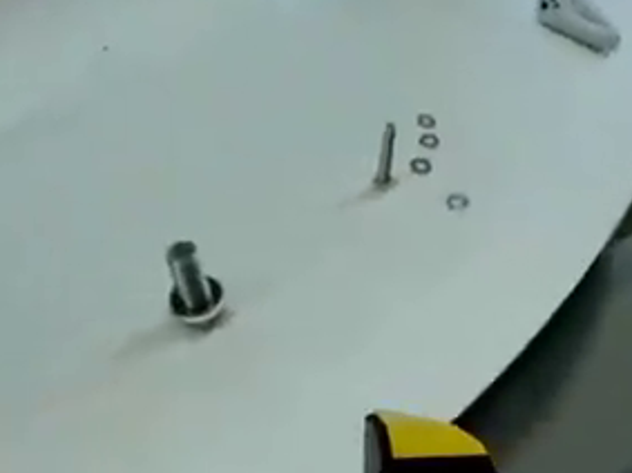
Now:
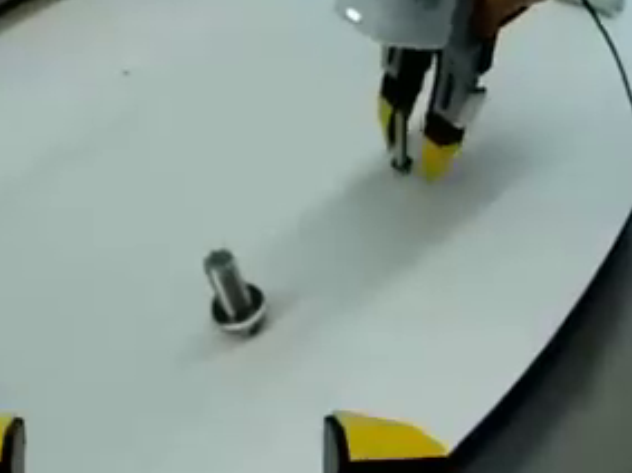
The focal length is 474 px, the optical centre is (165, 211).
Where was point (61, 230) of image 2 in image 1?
[28, 205]
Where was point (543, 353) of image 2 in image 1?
[502, 378]
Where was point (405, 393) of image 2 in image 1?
[360, 403]
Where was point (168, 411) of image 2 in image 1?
[121, 399]
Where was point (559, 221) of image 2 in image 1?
[530, 249]
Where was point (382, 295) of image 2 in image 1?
[346, 303]
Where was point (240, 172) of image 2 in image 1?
[214, 164]
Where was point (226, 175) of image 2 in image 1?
[200, 165]
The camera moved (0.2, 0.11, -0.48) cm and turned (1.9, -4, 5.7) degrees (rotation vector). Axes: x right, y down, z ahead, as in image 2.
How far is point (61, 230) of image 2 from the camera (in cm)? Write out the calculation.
Match in image 1: (28, 205)
Lens distortion: small
With the camera's turn undone = (28, 205) rotated by (-1.9, 4, -5.7) degrees = (64, 232)
Disparity in x = 64 − 61 = 3 px, too small to triangulate
Depth by eye ≈ 46.0 cm
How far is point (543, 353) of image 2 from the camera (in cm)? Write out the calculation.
Match in image 1: (502, 378)
Lens distortion: too large to triangulate
Depth by eye ≈ 22.6 cm
